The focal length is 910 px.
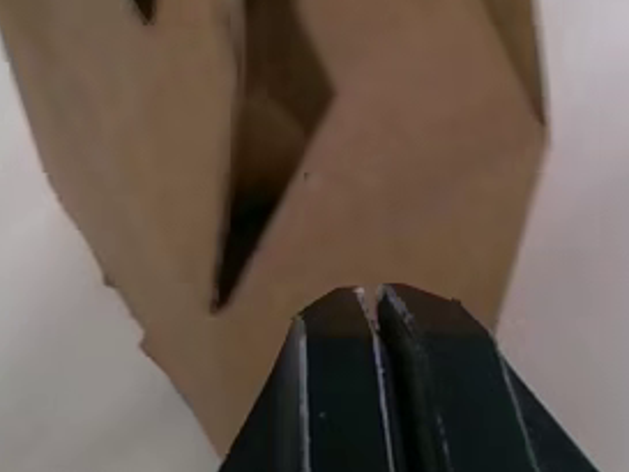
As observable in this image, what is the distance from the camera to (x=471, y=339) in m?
0.077

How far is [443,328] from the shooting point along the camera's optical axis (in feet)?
0.256

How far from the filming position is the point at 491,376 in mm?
72

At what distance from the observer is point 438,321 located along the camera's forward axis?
0.080 metres

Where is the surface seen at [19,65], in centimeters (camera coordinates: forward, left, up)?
(16.1, 5.2, 3.0)

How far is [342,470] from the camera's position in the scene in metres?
0.064

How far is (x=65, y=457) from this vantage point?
0.183 m

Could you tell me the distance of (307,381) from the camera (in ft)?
0.237

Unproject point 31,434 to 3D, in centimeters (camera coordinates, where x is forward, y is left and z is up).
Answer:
(18.7, 6.0, -4.2)

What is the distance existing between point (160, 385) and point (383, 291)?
0.110 metres

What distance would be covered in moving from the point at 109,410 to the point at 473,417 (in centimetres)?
13.3

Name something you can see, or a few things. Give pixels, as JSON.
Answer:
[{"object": "box", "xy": [279, 123]}]

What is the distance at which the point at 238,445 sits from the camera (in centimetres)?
6.9
